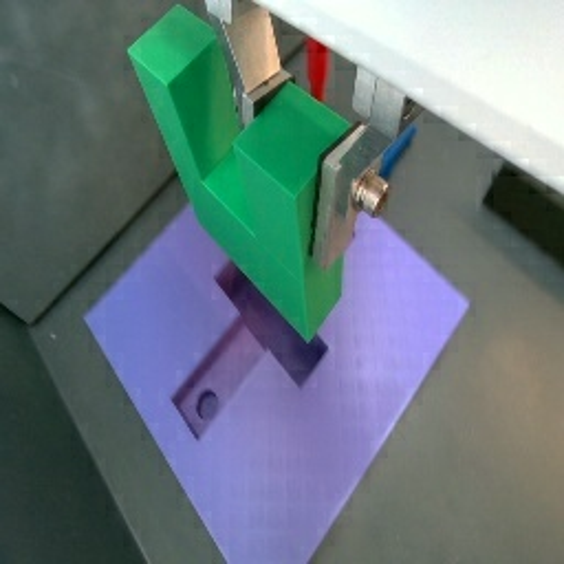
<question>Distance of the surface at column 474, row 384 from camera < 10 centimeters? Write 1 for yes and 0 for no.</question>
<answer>0</answer>
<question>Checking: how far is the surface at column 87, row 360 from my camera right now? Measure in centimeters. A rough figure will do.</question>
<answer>34</answer>
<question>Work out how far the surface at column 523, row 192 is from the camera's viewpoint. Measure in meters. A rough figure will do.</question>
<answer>0.32</answer>
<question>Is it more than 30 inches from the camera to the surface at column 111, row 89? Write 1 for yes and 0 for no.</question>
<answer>0</answer>
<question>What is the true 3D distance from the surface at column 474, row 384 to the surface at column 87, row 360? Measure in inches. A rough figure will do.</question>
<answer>14</answer>
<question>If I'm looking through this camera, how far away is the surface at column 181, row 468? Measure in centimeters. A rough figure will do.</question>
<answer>25</answer>
